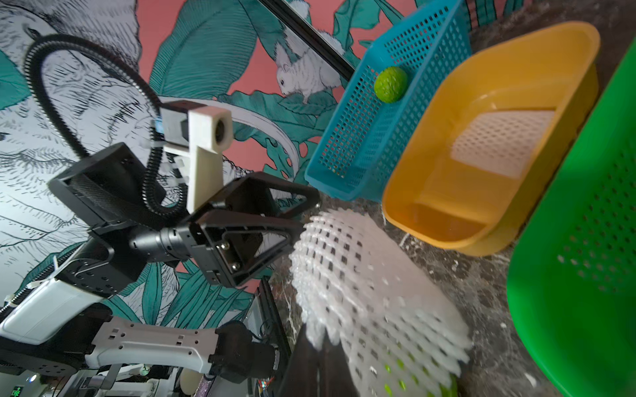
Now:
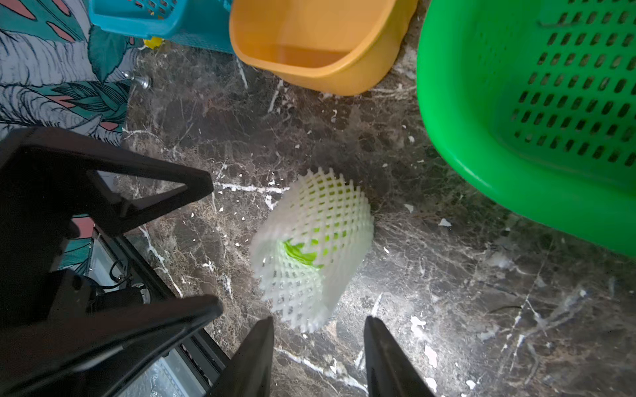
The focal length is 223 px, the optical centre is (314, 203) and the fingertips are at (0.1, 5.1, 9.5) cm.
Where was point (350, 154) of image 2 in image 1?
[467, 303]
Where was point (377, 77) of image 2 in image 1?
[496, 249]
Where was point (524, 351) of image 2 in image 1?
out of view
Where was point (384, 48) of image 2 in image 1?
[501, 233]
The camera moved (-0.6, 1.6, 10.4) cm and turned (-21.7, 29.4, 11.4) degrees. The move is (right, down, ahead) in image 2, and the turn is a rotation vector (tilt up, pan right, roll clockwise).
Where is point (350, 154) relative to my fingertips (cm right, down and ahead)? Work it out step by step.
In image 1: (467, 303)
Lens distortion: small, but non-square pixels can throw off triangulation
Depth by eye ≈ 21.7 cm
Right of the camera ≈ 3.5 cm
Down from the camera ≈ -4.5 cm
From the fingertips = (right, down, depth) − fingertips = (3.5, -4.5, 21.7) − (0.1, 5.1, 9.5) = (3.4, -9.6, 12.2) cm
Between the fingers? no
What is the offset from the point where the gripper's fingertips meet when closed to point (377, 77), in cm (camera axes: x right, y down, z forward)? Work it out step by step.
In image 1: (496, 249)
Lens distortion: small, but non-square pixels can throw off triangulation
Depth by eye ≈ 18.7 cm
Right of the camera ≈ 5.3 cm
Down from the camera ≈ -9.9 cm
From the fingertips = (right, down, depth) − fingertips = (5.3, -9.9, 18.7) − (0.1, 5.1, 9.5) = (5.2, -15.0, 9.2) cm
Between the fingers? no
